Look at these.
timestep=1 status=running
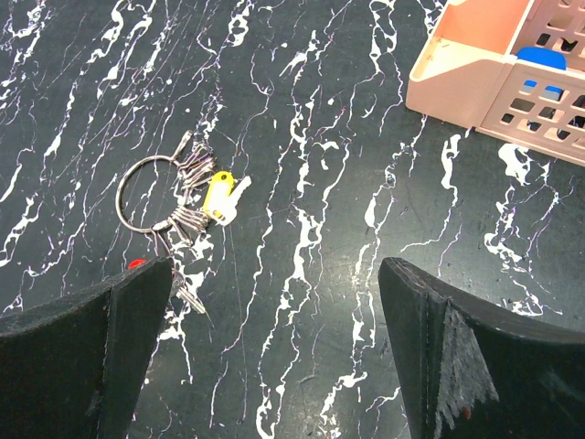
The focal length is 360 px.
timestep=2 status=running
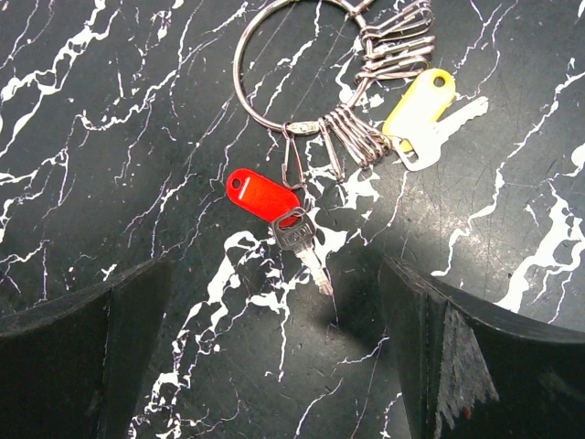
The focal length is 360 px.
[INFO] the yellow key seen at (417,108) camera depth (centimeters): 19.2
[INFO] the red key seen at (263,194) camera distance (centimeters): 21.1
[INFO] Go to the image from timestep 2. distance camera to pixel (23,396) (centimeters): 6.6
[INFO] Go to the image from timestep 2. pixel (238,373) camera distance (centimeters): 21.7
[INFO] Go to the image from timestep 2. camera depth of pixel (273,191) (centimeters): 21.0
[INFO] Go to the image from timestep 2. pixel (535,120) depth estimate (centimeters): 18.1
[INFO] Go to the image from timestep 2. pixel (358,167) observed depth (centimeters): 20.2
